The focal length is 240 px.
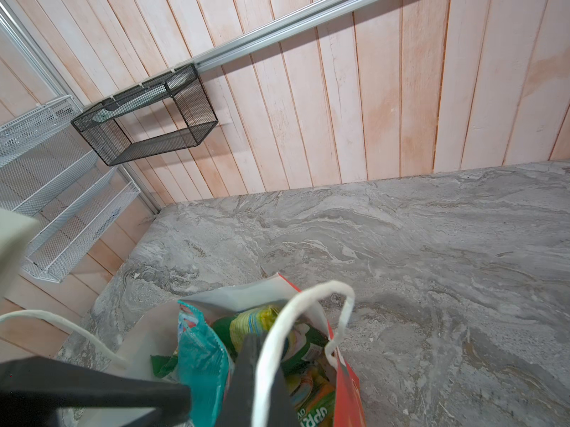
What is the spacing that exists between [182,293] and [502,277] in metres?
0.608

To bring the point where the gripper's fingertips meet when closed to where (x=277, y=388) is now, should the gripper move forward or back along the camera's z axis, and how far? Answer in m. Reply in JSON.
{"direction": "back", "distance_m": 0.027}

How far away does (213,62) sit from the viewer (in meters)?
0.483

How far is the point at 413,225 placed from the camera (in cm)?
51.8

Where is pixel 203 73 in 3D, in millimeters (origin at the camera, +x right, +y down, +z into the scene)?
(-198, -319, 553)

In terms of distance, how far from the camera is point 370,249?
1.662 ft

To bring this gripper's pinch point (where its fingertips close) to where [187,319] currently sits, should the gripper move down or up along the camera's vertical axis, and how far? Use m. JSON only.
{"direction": "down", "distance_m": 0.044}

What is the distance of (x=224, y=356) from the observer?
0.610 ft

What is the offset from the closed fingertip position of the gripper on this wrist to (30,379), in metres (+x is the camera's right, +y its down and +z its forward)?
(-0.095, 0.017, -0.005)

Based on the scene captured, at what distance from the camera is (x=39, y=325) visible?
56.4 centimetres

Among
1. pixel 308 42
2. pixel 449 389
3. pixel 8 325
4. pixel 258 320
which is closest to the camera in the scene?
pixel 258 320

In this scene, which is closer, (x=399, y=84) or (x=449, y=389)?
(x=449, y=389)

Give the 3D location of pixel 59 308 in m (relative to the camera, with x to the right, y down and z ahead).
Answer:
(-0.643, 0.255, 0.608)

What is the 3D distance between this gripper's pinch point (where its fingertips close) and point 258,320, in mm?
106

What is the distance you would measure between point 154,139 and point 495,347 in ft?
2.547

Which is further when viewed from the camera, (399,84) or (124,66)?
(124,66)

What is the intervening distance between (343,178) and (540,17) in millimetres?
391

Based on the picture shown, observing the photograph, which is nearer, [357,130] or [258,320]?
[258,320]

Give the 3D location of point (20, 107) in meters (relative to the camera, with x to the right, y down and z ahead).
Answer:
(-0.699, -0.264, 0.544)

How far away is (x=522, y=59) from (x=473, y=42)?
0.083 m

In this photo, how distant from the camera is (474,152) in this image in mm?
556

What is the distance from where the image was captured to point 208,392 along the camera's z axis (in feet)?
0.589

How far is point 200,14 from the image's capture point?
47.5 cm

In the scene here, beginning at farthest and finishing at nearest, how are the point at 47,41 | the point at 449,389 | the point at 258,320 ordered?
the point at 47,41, the point at 449,389, the point at 258,320

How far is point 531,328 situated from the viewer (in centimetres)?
36.1

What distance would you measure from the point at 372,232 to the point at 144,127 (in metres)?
0.691

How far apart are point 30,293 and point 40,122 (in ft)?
1.387
